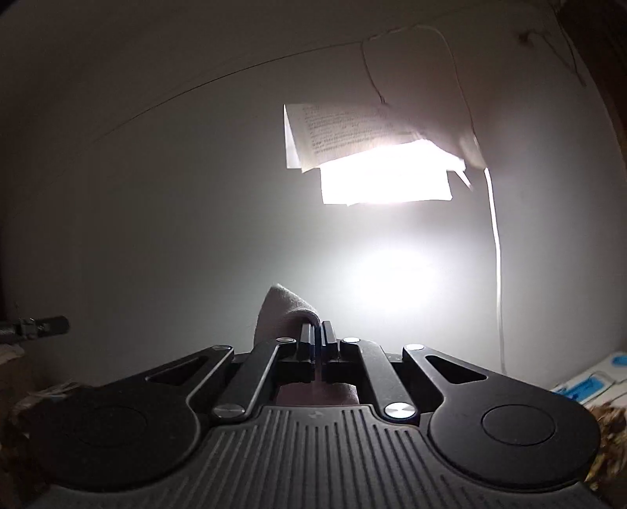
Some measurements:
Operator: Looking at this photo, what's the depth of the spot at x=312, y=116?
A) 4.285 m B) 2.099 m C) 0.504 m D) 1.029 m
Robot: C
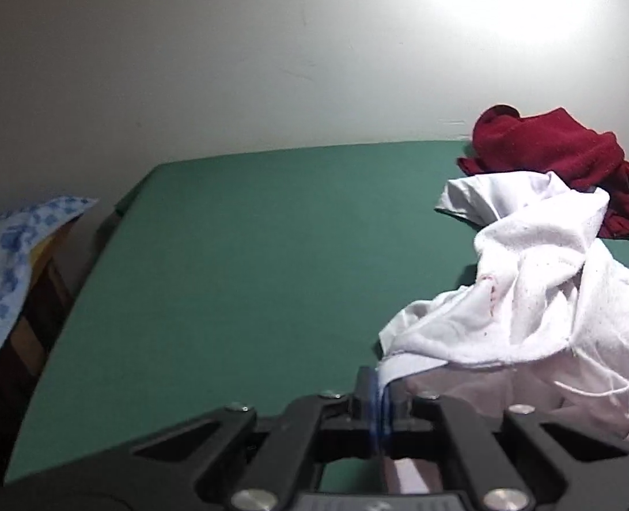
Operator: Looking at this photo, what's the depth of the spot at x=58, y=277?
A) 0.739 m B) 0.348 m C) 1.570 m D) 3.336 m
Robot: A
